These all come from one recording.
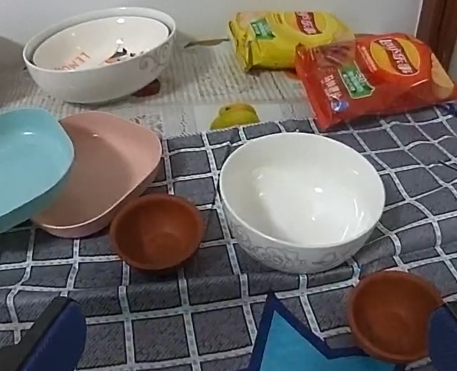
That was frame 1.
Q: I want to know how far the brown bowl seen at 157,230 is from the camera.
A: 34.2 centimetres
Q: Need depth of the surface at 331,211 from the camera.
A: 33.8 centimetres
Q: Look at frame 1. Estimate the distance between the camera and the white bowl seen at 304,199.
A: 35.1 centimetres
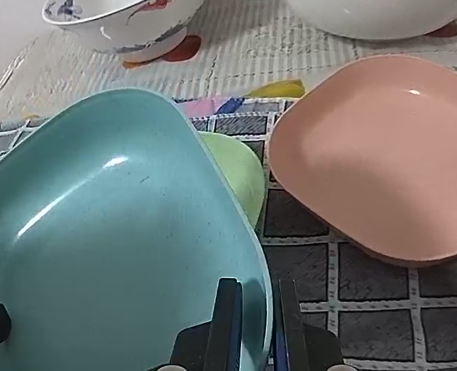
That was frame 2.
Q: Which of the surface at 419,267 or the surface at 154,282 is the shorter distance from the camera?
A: the surface at 154,282
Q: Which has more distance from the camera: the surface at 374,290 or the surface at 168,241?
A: the surface at 374,290
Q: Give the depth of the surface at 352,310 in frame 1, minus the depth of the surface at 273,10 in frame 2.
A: -15.0 centimetres
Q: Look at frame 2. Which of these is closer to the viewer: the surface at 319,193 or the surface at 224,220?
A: the surface at 224,220
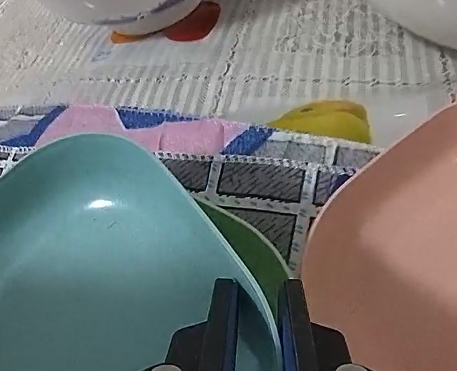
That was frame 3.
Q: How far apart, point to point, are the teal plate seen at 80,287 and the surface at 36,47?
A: 24.8 centimetres
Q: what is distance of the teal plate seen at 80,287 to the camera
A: 14.7 centimetres
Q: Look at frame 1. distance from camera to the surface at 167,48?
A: 47.4 centimetres
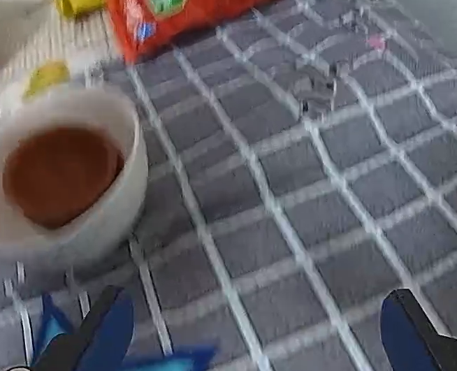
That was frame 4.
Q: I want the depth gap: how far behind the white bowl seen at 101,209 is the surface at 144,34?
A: 13.3 centimetres
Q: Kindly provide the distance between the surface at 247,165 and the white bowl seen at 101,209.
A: 9.1 centimetres
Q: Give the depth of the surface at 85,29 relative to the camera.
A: 43.0 centimetres
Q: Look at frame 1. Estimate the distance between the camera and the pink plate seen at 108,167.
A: 40.1 centimetres
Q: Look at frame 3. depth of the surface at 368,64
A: 22.1 centimetres
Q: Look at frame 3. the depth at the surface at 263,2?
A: 27.6 centimetres
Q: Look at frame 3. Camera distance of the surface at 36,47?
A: 31.6 centimetres
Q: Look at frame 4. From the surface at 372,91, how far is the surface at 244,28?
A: 14.9 centimetres
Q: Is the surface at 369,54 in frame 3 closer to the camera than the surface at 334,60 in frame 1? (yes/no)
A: yes
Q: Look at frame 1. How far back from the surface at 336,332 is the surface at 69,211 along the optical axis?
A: 7.5 centimetres
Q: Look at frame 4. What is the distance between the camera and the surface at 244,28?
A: 36.8 centimetres
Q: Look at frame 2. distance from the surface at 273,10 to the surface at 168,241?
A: 33.5 centimetres
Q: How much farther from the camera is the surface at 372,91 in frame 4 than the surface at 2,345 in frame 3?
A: 12.5 centimetres
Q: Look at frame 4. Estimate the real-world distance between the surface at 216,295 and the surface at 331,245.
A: 6.7 centimetres
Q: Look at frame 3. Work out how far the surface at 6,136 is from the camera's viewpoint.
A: 24.4 centimetres
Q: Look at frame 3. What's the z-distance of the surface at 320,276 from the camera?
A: 14.1 centimetres
